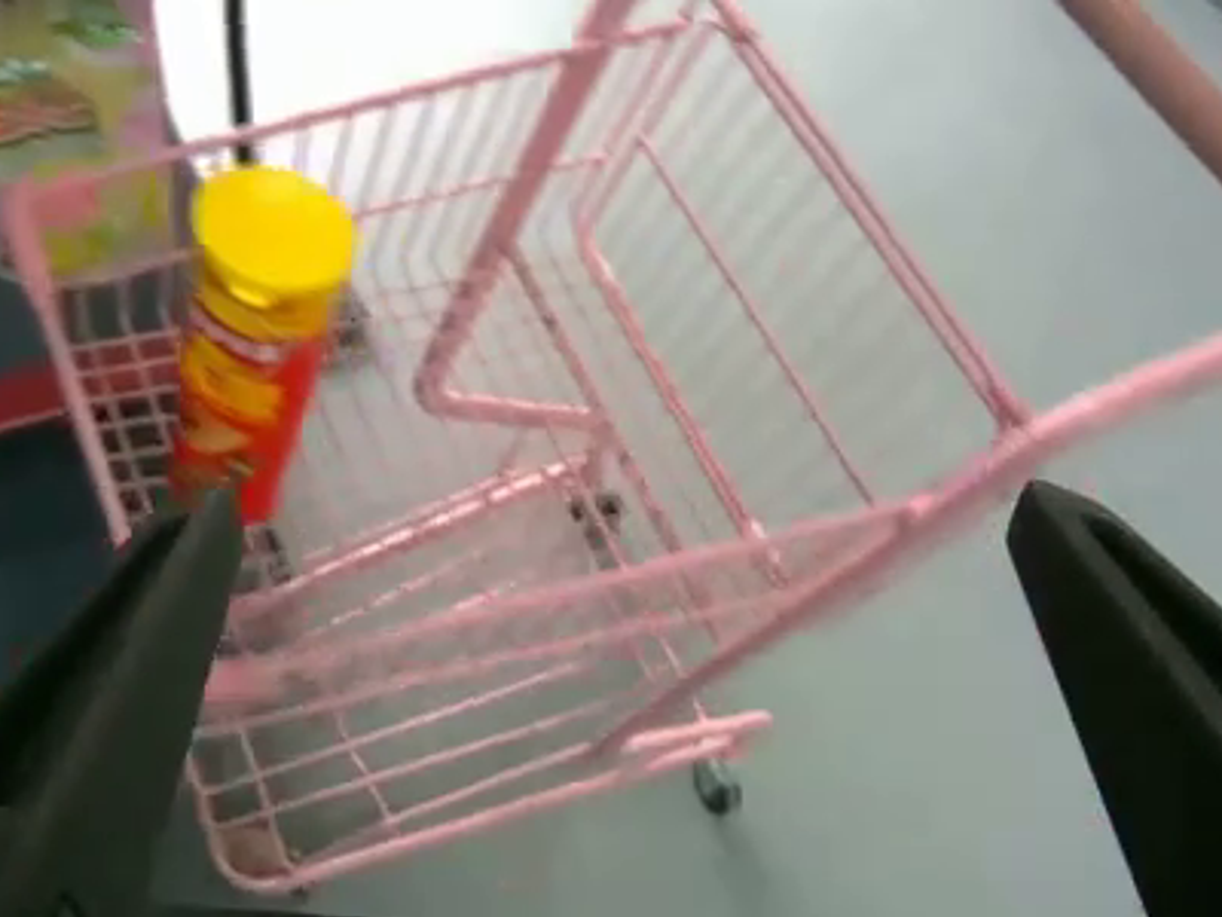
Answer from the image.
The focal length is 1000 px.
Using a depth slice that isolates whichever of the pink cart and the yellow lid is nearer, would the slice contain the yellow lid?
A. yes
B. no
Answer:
A. yes
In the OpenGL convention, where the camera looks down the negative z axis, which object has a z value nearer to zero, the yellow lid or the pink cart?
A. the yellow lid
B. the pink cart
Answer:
A. the yellow lid
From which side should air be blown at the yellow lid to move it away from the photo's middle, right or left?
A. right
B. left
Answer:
A. right
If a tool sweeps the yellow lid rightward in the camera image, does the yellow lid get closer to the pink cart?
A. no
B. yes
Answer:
B. yes
